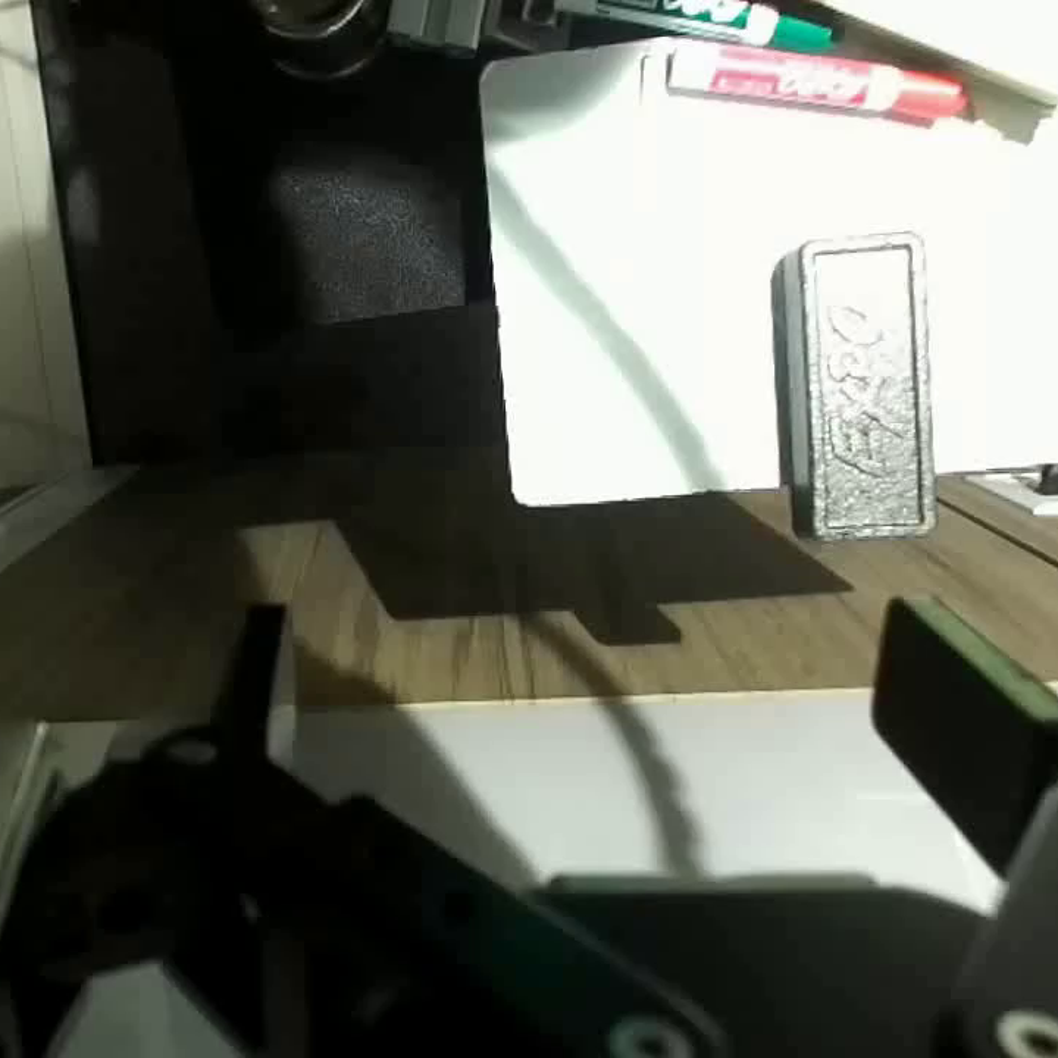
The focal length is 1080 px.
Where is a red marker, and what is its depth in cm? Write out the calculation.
Pixel: (810, 78)
Edges: (666, 63), (967, 103)
Span in pixels = √((967 - 666)² + (103 - 63)²) = 304 px
Real span ≈ 12.5 cm
Depth = focal length × real span / span in pixels = 1080 × 12.5 / 304 = 44.4 cm
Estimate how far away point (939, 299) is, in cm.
47.1
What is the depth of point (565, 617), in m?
0.846
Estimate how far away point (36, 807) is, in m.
0.104
